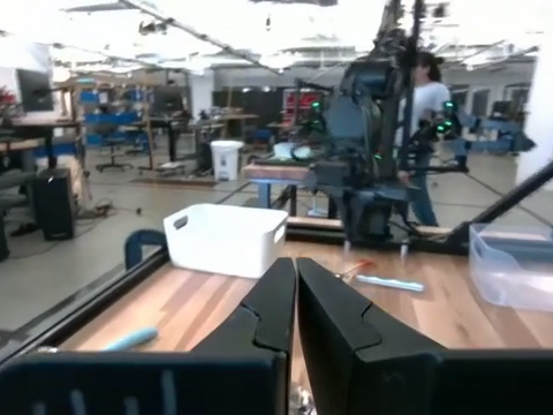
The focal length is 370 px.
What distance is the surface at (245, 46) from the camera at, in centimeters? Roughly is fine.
The depth is 484 cm.
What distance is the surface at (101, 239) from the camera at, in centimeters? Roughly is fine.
The depth is 334 cm.
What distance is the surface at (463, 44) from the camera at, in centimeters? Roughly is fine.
The depth is 426 cm.
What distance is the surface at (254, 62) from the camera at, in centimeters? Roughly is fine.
The depth is 492 cm.
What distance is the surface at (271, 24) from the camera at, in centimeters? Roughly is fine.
The depth is 474 cm.
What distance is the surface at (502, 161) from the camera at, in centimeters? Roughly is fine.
The depth is 458 cm.
